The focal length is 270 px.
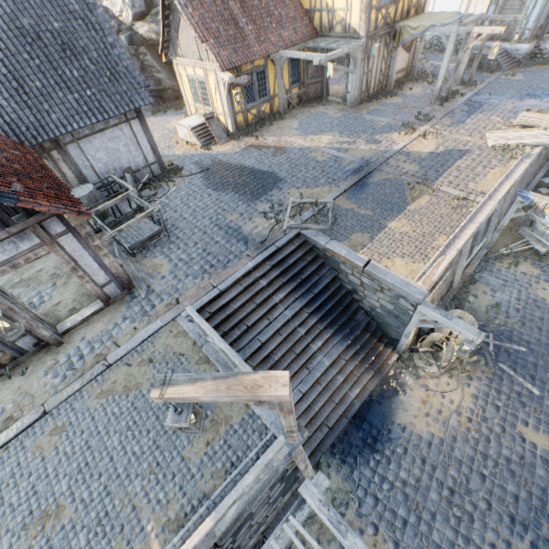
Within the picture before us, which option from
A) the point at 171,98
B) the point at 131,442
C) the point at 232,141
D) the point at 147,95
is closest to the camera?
the point at 131,442

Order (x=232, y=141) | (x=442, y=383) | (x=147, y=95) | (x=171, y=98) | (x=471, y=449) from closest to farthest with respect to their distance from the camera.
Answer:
(x=471, y=449), (x=442, y=383), (x=147, y=95), (x=232, y=141), (x=171, y=98)

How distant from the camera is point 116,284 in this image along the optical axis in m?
7.58

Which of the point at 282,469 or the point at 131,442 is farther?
the point at 131,442

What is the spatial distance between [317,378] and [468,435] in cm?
440

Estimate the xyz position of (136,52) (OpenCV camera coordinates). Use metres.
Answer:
(-8.48, -13.66, 16.91)

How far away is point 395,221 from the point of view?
29.1 ft

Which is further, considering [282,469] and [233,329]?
[233,329]

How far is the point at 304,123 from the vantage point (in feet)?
48.1

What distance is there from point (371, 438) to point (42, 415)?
8.16 metres

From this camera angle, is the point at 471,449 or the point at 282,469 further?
the point at 471,449

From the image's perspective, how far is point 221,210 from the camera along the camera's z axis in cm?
1020

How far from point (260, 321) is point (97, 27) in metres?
11.1

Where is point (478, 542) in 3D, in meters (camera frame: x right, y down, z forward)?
(4.69, 6.16, 6.31)

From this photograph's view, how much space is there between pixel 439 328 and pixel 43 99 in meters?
14.4

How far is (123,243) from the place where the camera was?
9.25 metres

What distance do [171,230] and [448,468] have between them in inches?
429

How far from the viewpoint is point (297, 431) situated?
459 centimetres

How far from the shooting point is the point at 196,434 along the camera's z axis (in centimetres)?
359

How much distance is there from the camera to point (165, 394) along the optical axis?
2955 millimetres

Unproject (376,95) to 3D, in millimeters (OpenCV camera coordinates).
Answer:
(5824, -10247, 15727)

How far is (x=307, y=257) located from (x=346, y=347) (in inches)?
123

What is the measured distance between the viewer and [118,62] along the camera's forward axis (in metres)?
9.41
